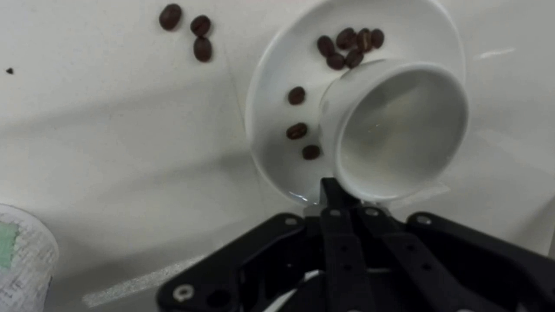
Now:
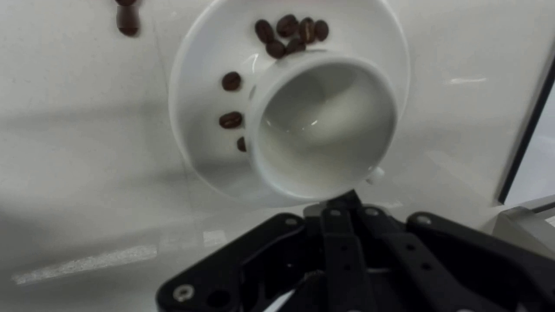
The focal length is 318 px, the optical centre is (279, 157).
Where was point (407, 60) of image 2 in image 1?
[460, 56]
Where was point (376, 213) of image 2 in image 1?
on the gripper
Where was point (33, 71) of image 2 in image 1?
[125, 104]
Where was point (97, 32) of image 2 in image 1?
[179, 63]
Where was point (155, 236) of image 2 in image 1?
hidden
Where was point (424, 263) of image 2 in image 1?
on the gripper
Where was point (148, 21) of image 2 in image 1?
[219, 45]
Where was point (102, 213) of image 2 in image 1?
[181, 228]
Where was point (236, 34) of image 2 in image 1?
[300, 51]
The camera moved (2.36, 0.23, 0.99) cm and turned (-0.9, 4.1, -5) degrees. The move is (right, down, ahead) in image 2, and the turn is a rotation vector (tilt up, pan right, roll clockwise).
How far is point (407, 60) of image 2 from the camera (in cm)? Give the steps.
Same point in image 1: (460, 56)
Lens distortion: small
Without the rotation = (460, 56) rotated by (0.9, -4.1, 5) degrees = (440, 69)
Parallax in x = 440 − 407 = 33 px
Pixels from centre = 440 − 279 = 161 px
Depth = (focal length × move right − pixels from centre × move ahead) / parallax = (318 × 2.36 − 161 × 0.99) / 33 = (750.48 − 159.39) / 33 = 591.09 / 33 = 17.9 cm
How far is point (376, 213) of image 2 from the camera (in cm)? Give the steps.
Same point in image 1: it moves with the camera, so can't triangulate
Depth by eye ≈ 12.6 cm
